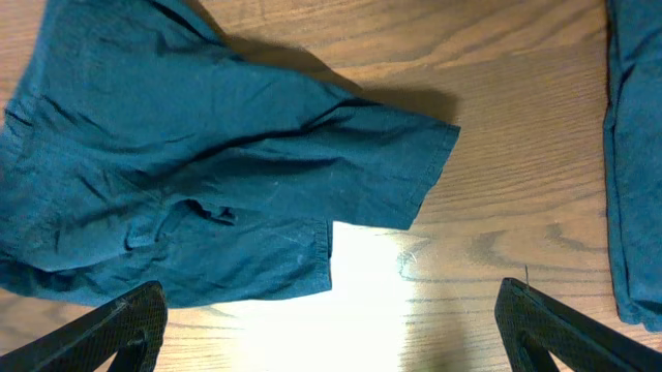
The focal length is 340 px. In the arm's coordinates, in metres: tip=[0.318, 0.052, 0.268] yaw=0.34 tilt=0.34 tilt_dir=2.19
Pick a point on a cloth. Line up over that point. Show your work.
Cloth: pixel (633, 122)
Going straight down, the gripper lands at: (352, 196)
Gap right in the picture ≈ 0.266 m
Gap up in the picture ≈ 0.074 m
Picture right, in the arm's axes = (cos(yaw), sin(yaw)) = (cos(0.34), sin(0.34)) = (0.943, 0.333)
Picture up, in the arm's axes = (-sin(yaw), cos(yaw)) = (-0.333, 0.943)
Move = gap right × picture right + gap up × picture up = 0.266 × (0.943, 0.333) + 0.074 × (-0.333, 0.943) = (0.226, 0.158) m
Target = tip + move = (0.318, 0.052) + (0.226, 0.158) = (0.544, 0.210) m
Distance to move = √(0.226² + 0.158²) = 0.276 m
Lined up to begin with (within 0.02 m)? 0.276 ≥ 0.02, so no
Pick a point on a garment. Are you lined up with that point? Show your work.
Garment: pixel (189, 158)
Going straight down, the gripper lands at: (352, 196)
Gap right in the picture ≈ -0.181 m
Gap up in the picture ≈ 0.035 m
Picture right, in the arm's axes = (cos(yaw), sin(yaw)) = (cos(0.34), sin(0.34)) = (0.943, 0.333)
Picture up, in the arm's axes = (-sin(yaw), cos(yaw)) = (-0.333, 0.943)
Move = gap right × picture right + gap up × picture up = -0.181 × (0.943, 0.333) + 0.035 × (-0.333, 0.943) = (-0.182, -0.027) m
Target = tip + move = (0.318, 0.052) + (-0.182, -0.027) = (0.136, 0.025) m
Distance to move = √((-0.182)² + (-0.027)²) = 0.184 m
Lined up (within 0.02 m)? 0.184 ≥ 0.02, so no
